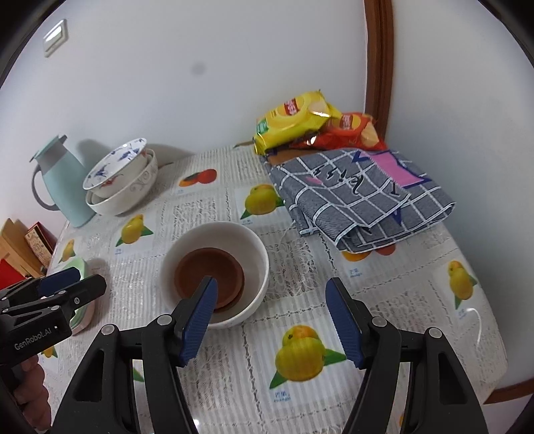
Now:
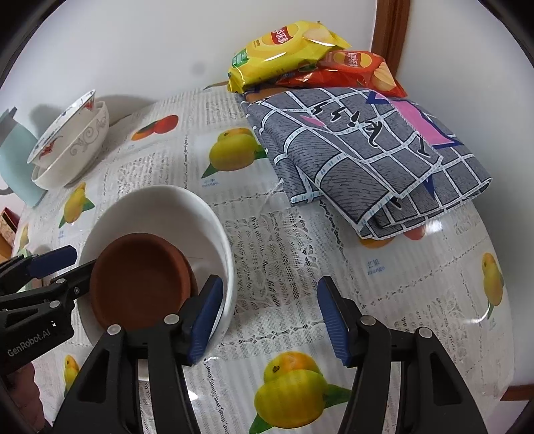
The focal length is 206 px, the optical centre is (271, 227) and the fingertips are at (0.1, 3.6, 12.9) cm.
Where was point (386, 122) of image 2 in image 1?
[367, 174]
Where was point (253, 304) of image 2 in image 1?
[276, 295]
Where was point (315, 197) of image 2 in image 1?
[314, 231]
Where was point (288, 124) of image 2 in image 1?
[297, 185]
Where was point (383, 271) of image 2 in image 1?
[361, 275]
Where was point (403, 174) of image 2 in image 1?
[373, 211]
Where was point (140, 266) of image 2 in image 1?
[209, 267]
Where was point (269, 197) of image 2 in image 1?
[286, 232]
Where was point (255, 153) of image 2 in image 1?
[276, 203]
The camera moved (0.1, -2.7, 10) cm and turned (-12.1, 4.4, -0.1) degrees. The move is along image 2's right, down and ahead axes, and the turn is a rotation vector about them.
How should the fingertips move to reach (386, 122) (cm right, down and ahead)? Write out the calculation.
Same point in image 1: (367, 174)
Lens distortion: too large to triangulate
Depth ≈ 18.5 cm
Right of the camera ≈ 13.2 cm
Down from the camera ≈ -12.1 cm
Offset = (right, down, depth) - fingertips = (13.2, -12.1, 18.5) - (0.1, 3.6, 12.9) = (13.1, -15.7, 5.6) cm
Between the fingers? no
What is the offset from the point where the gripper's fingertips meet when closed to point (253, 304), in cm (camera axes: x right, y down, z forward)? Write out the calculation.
Same point in image 1: (276, 295)
Lens distortion: small
Corrected for the turn = (276, 295) rotated by (12.1, -4.4, 0.1) degrees = (260, 249)
Parallax in y = 249 - 304 = -55 px
Pixels from centre = 249 - 227 = 22 px
Depth = (focal length × move down - pixels from centre × move ahead) / parallax = (206 × (-2.7) - 22 × 10) / (-55) = (-556.2 - 220) / (-55) = -776.2 / (-55) = 14.1 cm
Right of the camera ≈ -1.3 cm
Down from the camera ≈ 5.6 cm
Offset = (right, down, depth) - fingertips = (-1.3, 5.6, 14.1) - (0.1, 3.6, 12.9) = (-1.4, 2.0, 1.2) cm
Between the fingers? no
